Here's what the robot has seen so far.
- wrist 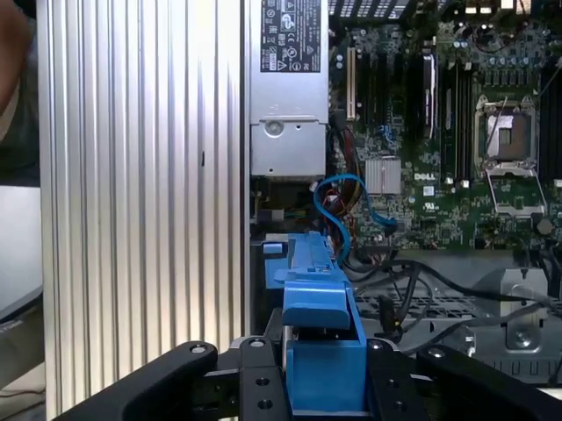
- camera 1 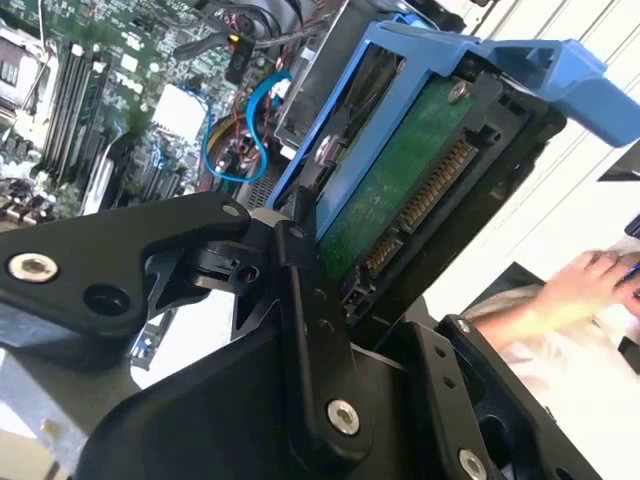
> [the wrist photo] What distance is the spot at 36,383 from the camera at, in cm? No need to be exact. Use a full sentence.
The distance between the lens and the spot at 36,383 is 61 centimetres.
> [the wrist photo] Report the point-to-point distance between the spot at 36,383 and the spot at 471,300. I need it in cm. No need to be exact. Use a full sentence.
From the spot at 36,383 to the spot at 471,300 it is 72 centimetres.
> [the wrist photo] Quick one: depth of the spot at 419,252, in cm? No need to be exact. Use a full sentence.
From the lens, the spot at 419,252 is about 45 centimetres away.
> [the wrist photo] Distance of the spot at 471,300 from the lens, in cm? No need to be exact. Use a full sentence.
From where the picture was taken, the spot at 471,300 is about 42 centimetres away.
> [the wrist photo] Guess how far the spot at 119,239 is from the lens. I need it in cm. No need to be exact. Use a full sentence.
As far as I can tell, the spot at 119,239 is 45 centimetres from the camera.
